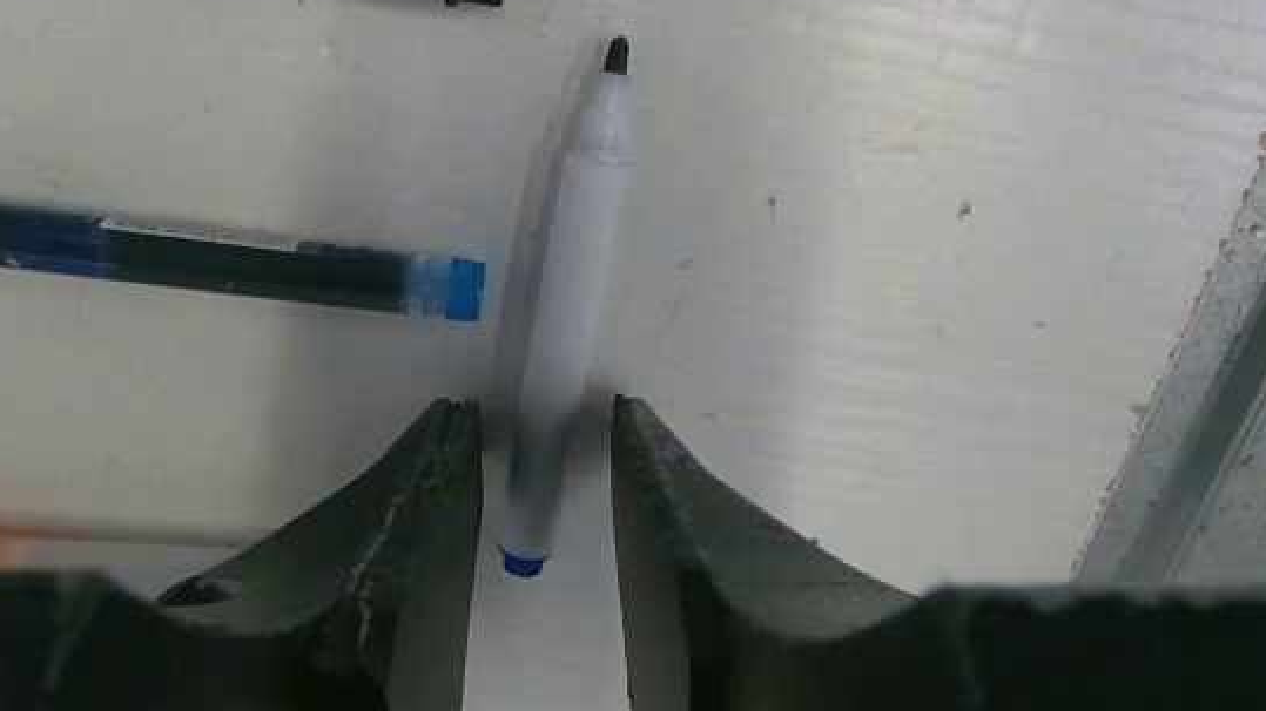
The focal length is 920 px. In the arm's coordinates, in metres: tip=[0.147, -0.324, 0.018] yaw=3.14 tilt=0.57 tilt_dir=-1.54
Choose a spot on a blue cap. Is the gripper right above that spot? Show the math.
Blue cap: pixel (524, 569)
Spot straight below the gripper: (544, 421)
Gap right in the picture: about -0.003 m
Gap up in the picture: about -0.027 m
Picture right, in the arm's axes = (cos(yaw), sin(yaw)) = (cos(3.14), sin(3.14)) = (-1.000, 0.002)
Picture up, in the arm's axes = (-sin(yaw), cos(yaw)) = (-0.002, -1.000)
Move = gap right * picture right + gap up * picture up = -0.003 * (-1.000, 0.002) + (-0.027) * (-0.002, -1.000) = (0.003, 0.027) m
New position = tip + move = (0.147, -0.324) + (0.003, 0.027) = (0.150, -0.297) m
Length of the move = sqrt(0.003^2 + 0.027^2) = 0.027 m
Lined up (within 0.02 m)? 0.027 >= 0.02, so no
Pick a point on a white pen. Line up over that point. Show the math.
White pen: pixel (581, 231)
Spot straight below the gripper: (544, 421)
Gap right in the picture: about 0.006 m
Gap up in the picture: about 0.031 m
Picture right, in the arm's axes = (cos(yaw), sin(yaw)) = (cos(3.14), sin(3.14)) = (-1.000, 0.002)
Picture up, in the arm's axes = (-sin(yaw), cos(yaw)) = (-0.002, -1.000)
Move = gap right * picture right + gap up * picture up = 0.006 * (-1.000, 0.002) + 0.031 * (-0.002, -1.000) = (-0.006, -0.031) m
New position = tip + move = (0.147, -0.324) + (-0.006, -0.031) = (0.141, -0.355) m
Length of the move = sqrt((-0.006)^2 + (-0.031)^2) = 0.032 m
Lined up already (within 0.02 m)? 0.032 >= 0.02, so no
